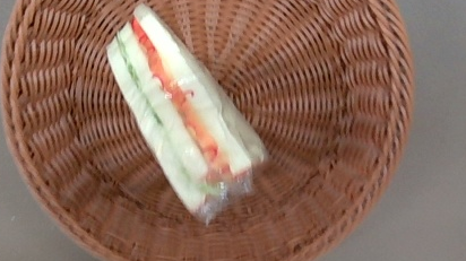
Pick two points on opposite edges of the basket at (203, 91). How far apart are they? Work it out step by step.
True span ≈ 28.7 cm
Endpoints: (0, 91), (412, 91)
Span in pixels = 412 - 0 = 412 px
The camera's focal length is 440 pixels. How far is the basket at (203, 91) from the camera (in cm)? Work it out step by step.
Depth = focal length × true span / span in pixels = 440 × 28.7 / 412 = 30.7 cm
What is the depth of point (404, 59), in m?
0.30
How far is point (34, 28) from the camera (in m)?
0.30
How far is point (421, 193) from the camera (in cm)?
39.8
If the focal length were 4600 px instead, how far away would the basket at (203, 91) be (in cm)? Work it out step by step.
Depth = focal length × true span / span in pixels = 4600 × 28.7 / 412 = 320.4 cm
